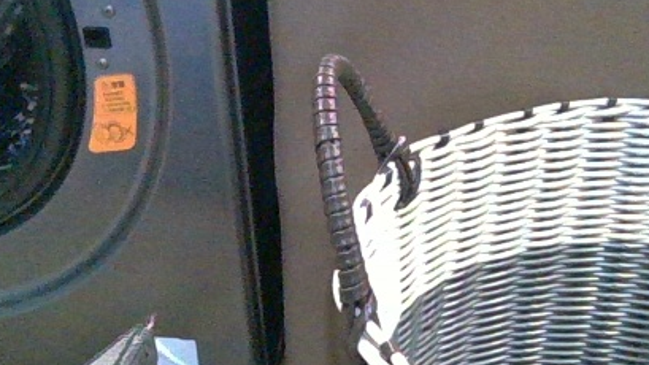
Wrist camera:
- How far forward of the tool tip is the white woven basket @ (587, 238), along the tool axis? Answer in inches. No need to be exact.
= 13
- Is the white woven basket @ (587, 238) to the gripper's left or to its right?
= right
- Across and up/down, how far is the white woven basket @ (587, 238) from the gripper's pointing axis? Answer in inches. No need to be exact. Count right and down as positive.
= [7, 8]
